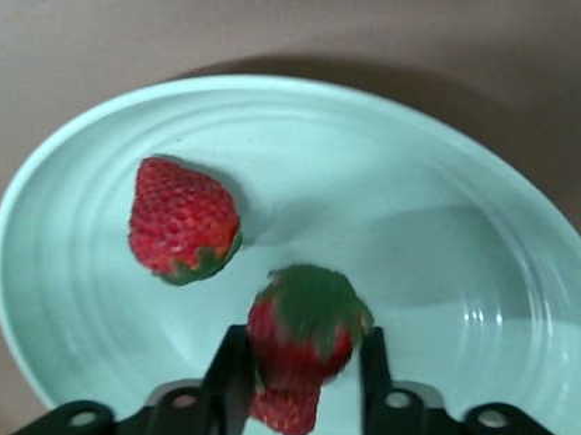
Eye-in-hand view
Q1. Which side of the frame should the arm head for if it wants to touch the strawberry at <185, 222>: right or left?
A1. left

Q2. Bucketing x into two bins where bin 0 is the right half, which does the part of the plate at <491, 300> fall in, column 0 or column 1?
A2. column 0

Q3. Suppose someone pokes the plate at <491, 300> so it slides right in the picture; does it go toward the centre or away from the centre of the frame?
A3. away from the centre

